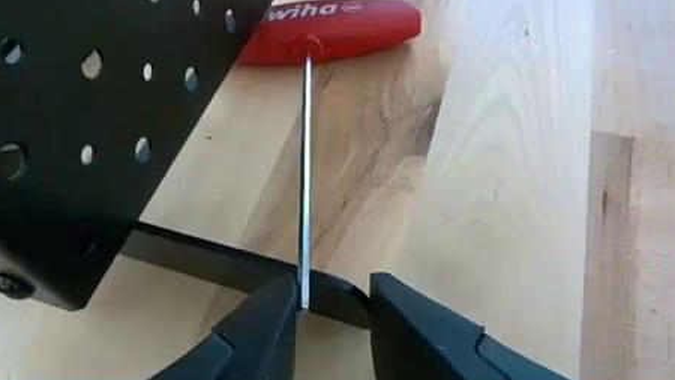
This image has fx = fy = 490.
Depth reading at the spot at (641, 362), in cm? Round it. Format: JSON
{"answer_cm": 12}

How far into the scene is the spot at (485, 39), counting from the camera, in cm? Round it. Format: JSON
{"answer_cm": 20}

So how far away from us is the red T-handle key seen at (306, 149) in this picture, in cm? Round it. Format: JSON
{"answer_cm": 17}

Please tell me the depth of the spot at (599, 32) as seen from the camera. In cm, please. Round it. Format: JSON
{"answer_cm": 20}

Please report the distance between the lens and the spot at (459, 194). In cm, please. Round it. Format: JSON
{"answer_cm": 15}

Determine whether the spot at (65, 229) is positioned at a distance of less than 6 centimeters from the camera. Format: JSON
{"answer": false}

The spot at (84, 114) vs the spot at (239, 271), which is nearer the lens? Format: JSON
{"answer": "spot at (84, 114)"}

